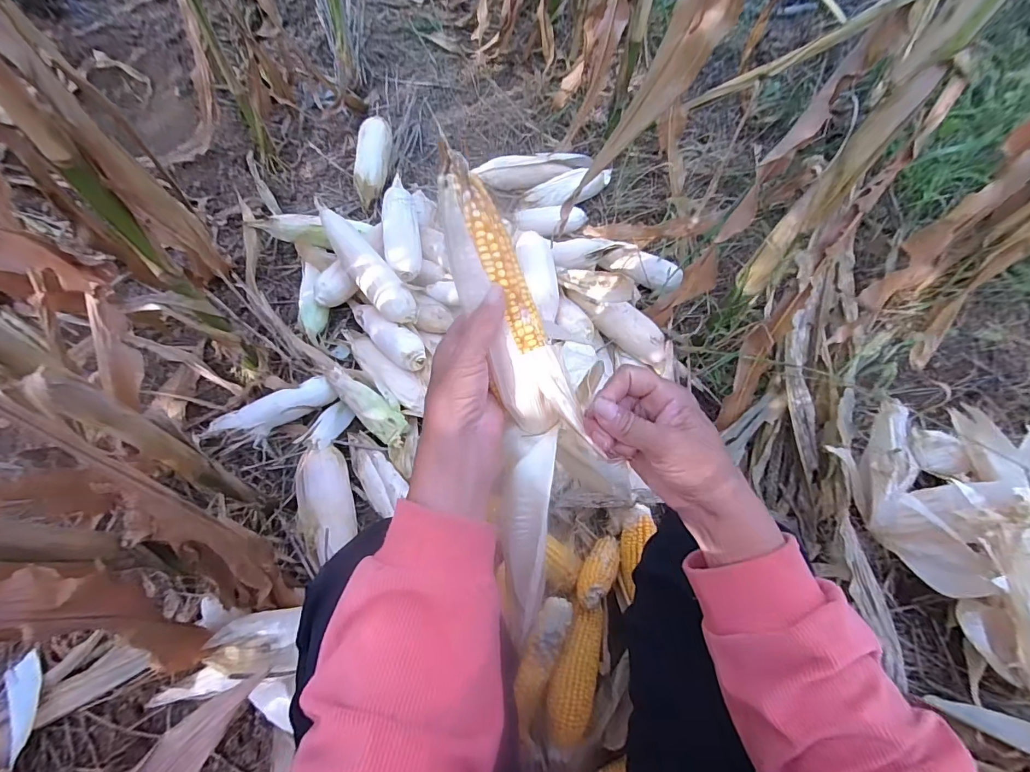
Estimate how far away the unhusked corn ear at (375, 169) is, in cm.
97.6
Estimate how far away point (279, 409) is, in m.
0.69
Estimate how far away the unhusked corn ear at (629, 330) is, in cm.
76.3
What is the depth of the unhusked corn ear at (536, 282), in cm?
77.4
